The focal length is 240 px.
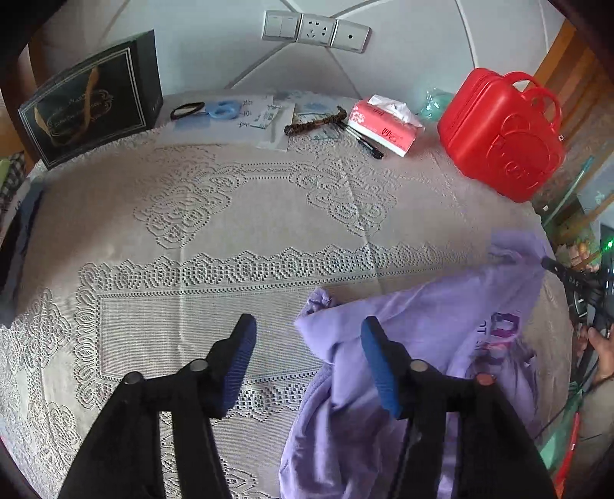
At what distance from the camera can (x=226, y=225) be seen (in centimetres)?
25.2

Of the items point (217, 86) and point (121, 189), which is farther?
point (217, 86)

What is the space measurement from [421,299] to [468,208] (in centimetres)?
28.5

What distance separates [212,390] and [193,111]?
0.42 metres

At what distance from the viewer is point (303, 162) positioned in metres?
0.32

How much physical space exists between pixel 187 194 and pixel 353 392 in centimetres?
28.2

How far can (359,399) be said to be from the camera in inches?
6.80

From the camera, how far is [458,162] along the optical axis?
0.36 meters

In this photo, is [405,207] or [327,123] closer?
[405,207]

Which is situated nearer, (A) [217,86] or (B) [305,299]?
(B) [305,299]

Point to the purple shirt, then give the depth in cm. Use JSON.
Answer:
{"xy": [441, 326], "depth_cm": 18.9}

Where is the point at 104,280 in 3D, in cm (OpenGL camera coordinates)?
(-23.2, -2.4, -19.5)

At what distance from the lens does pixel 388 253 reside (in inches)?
10.87

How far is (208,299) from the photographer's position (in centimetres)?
21.5

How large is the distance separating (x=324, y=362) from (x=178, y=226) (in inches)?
8.50

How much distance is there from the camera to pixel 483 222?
1.160ft

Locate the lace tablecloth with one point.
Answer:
[200, 238]

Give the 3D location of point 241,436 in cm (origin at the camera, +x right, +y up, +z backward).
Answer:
(-5.9, -16.3, -16.6)

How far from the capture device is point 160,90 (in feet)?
1.00
